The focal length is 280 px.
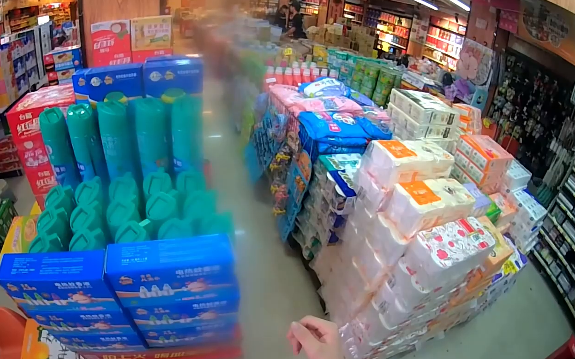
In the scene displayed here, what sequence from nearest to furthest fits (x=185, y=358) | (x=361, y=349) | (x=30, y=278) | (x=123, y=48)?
(x=30, y=278)
(x=185, y=358)
(x=361, y=349)
(x=123, y=48)

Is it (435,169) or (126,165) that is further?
(435,169)

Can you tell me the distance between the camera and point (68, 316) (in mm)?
316

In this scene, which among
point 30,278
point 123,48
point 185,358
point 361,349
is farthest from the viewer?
point 123,48

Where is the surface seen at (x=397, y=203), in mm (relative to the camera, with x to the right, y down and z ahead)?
(418, 87, 1011)

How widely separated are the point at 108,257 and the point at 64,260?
70 millimetres

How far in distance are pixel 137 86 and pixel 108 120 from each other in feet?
0.30

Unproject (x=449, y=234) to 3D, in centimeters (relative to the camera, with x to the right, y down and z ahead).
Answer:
(63.3, 20.0, 94.8)

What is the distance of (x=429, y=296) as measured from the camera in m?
0.90

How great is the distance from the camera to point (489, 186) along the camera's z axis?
149.1cm

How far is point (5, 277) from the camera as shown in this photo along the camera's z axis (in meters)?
0.23

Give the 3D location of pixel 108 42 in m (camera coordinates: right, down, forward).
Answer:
(-1.047, -0.865, 1.332)

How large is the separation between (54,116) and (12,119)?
40.9 cm

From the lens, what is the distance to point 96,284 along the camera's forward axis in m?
0.29

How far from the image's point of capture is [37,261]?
0.27 m

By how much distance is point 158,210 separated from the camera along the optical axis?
1.461 feet

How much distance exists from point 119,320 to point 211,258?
21.0 centimetres

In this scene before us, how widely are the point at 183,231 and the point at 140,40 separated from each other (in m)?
1.54

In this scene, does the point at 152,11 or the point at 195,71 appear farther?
the point at 152,11

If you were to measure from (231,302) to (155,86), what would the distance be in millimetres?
442

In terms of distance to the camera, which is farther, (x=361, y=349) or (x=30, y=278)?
(x=361, y=349)

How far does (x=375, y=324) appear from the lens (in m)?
1.05

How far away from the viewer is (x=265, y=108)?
2243 millimetres
